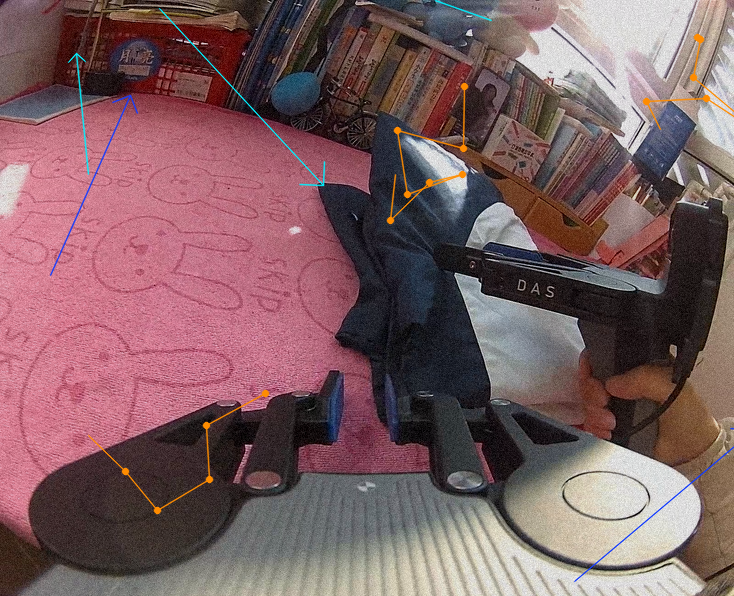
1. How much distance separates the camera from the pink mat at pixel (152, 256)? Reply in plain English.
Looks like 18.0 cm.
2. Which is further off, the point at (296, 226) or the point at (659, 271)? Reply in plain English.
Looks like the point at (659, 271).
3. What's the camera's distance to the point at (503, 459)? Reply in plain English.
Depth: 7.4 cm.
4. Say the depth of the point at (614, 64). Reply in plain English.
Approximately 57.7 cm.
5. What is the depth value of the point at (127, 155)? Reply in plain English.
25.0 cm, roughly.
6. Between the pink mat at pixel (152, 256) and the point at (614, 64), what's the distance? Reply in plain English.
About 108.4 cm apart.
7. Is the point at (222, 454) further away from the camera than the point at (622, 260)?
No
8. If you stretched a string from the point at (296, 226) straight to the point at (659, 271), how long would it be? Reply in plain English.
Around 74.6 cm.
